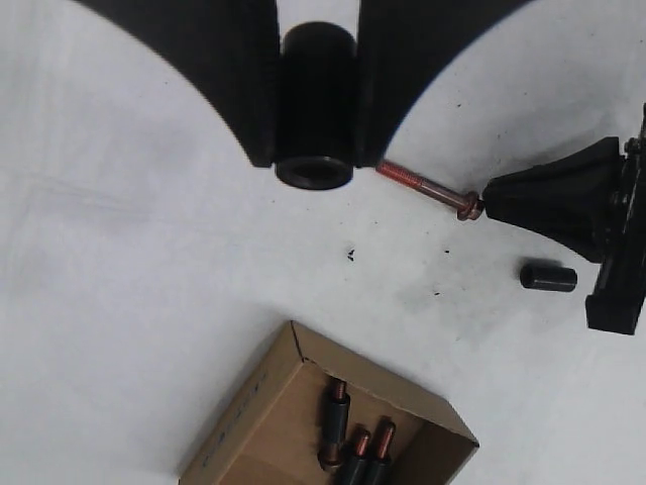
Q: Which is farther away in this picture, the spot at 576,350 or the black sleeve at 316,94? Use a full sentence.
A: Depth comparison of the spot at 576,350 and the black sleeve at 316,94: the farther is the spot at 576,350.
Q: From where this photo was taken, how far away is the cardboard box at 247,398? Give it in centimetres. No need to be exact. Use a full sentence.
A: The cardboard box at 247,398 appears at a camera distance of 33 cm.
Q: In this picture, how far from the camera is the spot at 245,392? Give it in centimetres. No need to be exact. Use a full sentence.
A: The camera's distance to the spot at 245,392 comes out to 34 cm.
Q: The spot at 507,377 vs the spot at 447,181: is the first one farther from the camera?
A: Yes.
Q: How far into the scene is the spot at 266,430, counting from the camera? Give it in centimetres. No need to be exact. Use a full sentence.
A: The spot at 266,430 lies at roughly 37 cm from the camera.
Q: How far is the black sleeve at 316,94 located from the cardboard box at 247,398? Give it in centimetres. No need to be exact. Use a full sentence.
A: As the crow flies, the black sleeve at 316,94 to the cardboard box at 247,398 is 27 cm.
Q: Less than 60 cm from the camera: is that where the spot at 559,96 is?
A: Yes.
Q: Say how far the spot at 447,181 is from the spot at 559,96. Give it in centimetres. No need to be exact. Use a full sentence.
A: The spot at 447,181 and the spot at 559,96 are 9 cm apart.
